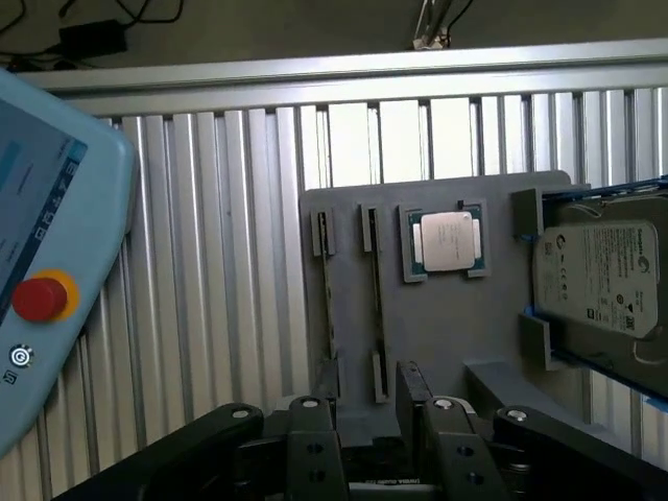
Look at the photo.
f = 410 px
Query: Estimate the distance that separates the ram located at (378,305) and point (174,205).
Result: It comes to 17.8 cm.
Query: Find the distance between point (515,280) and the camera.
Result: 31.4 cm from the camera.
Query: Find the CPU and give the pixel.
Result: (450,242)
Query: Give a pixel on a gray holder, and its distance along the optical axis in centimeters.
Result: (460,333), 31.6 cm
Query: As seen in the photo, which lies farther from the camera: point (242,72) or point (258,454)?
Result: Point (242,72) lies farther out.
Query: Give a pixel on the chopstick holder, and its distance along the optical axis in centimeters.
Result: I can't find the chopstick holder in this picture.
